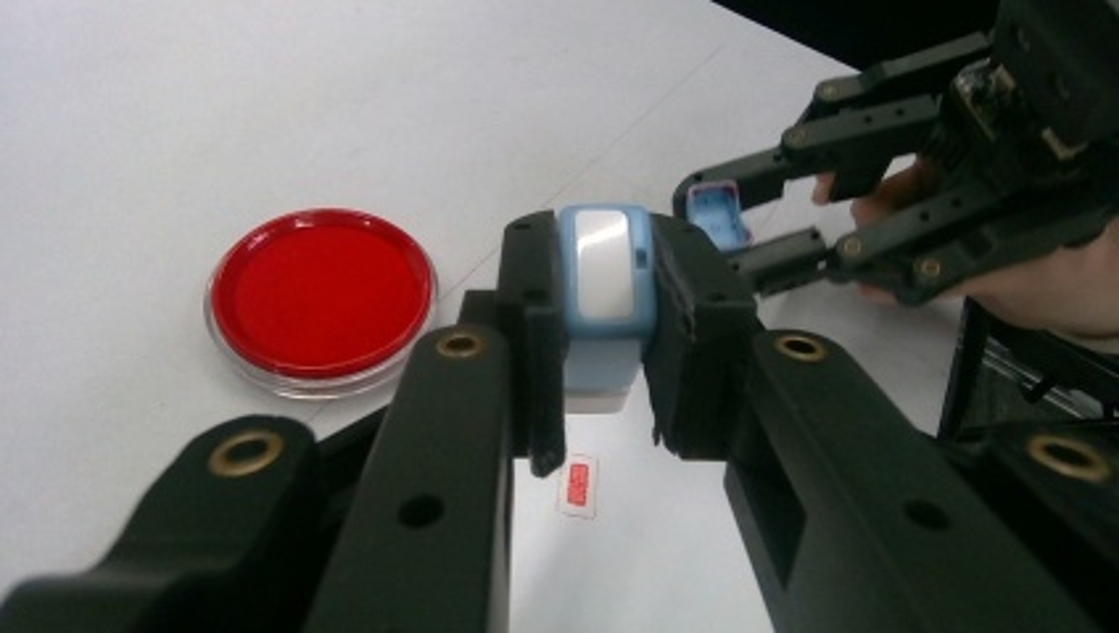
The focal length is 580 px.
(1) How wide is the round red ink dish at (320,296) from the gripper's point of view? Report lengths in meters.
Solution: 0.075 m, roughly.
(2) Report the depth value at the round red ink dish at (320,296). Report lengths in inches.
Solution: I'd say 8.1 in.
